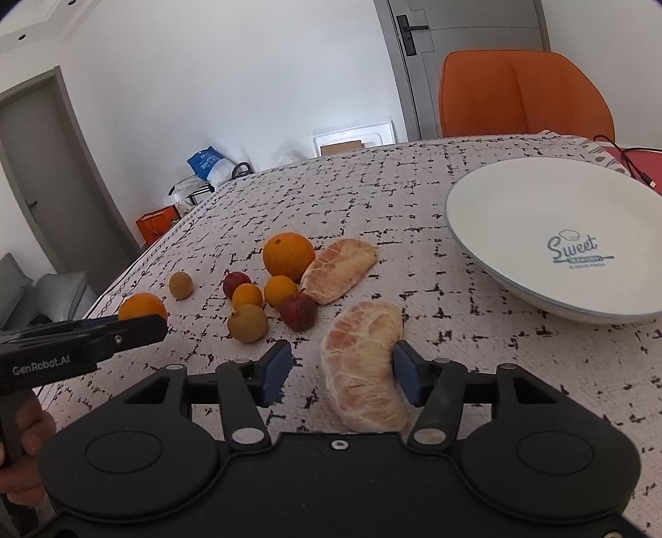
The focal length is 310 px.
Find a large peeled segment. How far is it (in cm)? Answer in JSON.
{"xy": [336, 270], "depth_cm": 22.1}
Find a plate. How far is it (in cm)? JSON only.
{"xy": [569, 234], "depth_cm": 19.3}
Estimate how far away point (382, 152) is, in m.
0.45
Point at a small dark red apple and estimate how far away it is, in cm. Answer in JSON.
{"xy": [297, 311], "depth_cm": 19.6}
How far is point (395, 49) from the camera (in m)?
1.24
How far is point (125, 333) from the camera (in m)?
0.14
